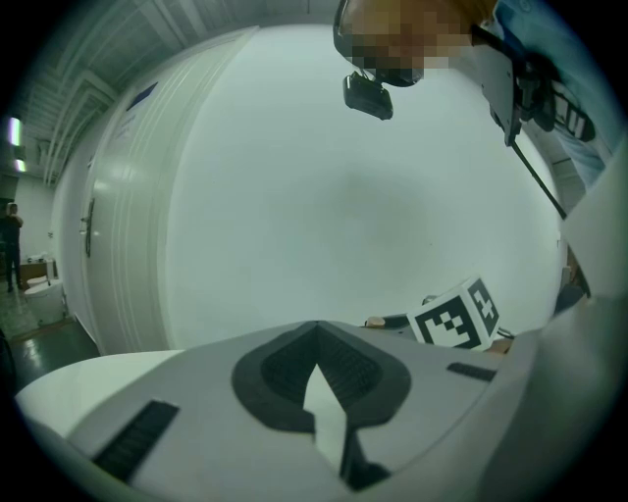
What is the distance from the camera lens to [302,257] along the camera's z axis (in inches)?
12.30

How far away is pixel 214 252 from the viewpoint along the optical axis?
314mm

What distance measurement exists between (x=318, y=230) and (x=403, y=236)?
0.622 feet

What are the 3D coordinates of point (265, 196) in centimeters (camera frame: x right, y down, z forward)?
(-10.4, -11.4, 29.9)

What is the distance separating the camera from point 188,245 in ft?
1.030

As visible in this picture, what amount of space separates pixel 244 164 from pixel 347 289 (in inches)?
14.49

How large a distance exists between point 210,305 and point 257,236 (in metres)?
0.230

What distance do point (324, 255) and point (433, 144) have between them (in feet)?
1.250

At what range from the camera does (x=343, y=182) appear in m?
0.290

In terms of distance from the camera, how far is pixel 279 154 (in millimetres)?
287

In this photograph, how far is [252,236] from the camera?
309 mm

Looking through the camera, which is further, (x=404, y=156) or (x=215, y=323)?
(x=215, y=323)

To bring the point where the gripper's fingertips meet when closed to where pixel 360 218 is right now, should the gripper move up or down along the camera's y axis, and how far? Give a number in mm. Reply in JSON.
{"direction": "up", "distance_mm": 120}

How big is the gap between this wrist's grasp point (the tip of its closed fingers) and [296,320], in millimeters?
252

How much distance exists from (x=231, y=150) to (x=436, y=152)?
1.612ft

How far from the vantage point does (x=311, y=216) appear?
0.302 meters

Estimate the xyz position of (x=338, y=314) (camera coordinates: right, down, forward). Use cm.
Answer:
(5.6, 15.1, 32.6)

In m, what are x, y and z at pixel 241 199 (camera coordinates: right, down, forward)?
(-0.160, -0.112, 0.300)

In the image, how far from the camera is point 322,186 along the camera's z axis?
0.963 ft

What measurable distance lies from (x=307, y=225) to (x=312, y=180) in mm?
96

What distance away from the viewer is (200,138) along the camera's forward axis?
0.279 meters

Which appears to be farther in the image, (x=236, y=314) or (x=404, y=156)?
(x=236, y=314)

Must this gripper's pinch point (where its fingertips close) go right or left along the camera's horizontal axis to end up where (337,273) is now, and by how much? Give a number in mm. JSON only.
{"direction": "right", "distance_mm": 42}

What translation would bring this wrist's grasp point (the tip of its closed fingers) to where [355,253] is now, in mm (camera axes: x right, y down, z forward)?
(81, -45, 200)
